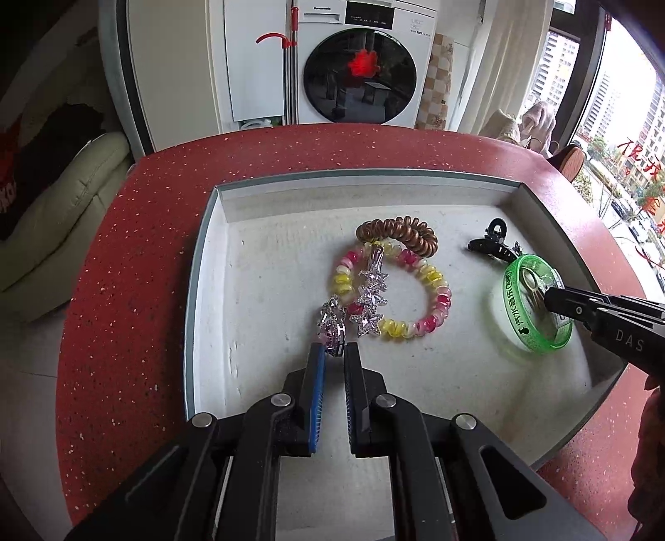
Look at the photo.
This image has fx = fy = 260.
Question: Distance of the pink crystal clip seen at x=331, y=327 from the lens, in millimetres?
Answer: 131

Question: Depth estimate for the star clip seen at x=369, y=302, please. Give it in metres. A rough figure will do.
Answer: 0.14

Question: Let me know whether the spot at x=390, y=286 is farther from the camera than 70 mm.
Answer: yes

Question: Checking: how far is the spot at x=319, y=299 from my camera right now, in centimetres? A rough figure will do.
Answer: 15

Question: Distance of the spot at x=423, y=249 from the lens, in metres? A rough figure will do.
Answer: 0.16

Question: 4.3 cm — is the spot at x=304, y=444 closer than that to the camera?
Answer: no

